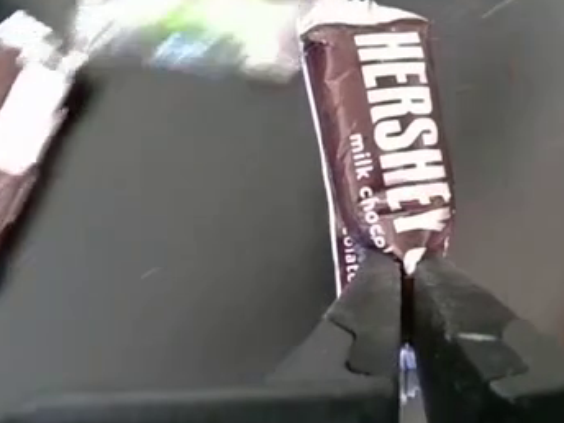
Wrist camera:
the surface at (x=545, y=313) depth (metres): 0.160
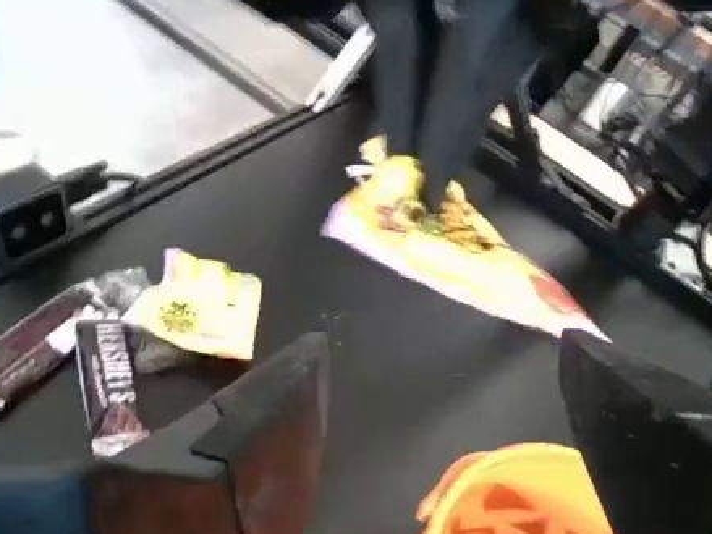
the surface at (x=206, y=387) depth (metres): 0.329
